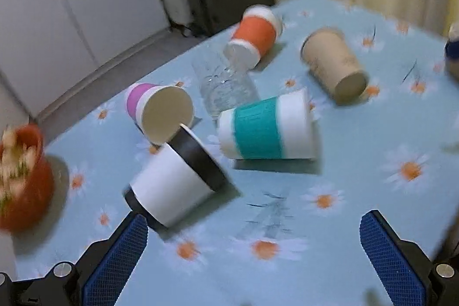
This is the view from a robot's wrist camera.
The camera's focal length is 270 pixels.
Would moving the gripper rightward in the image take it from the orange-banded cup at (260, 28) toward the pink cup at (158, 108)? no
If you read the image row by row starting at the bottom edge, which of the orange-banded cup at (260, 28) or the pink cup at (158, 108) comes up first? the pink cup
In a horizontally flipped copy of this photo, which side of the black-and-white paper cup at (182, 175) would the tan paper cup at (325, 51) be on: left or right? left
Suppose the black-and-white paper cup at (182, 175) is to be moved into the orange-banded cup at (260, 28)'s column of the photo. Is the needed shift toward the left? no
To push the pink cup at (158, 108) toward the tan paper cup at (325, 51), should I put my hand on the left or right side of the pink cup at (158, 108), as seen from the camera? left
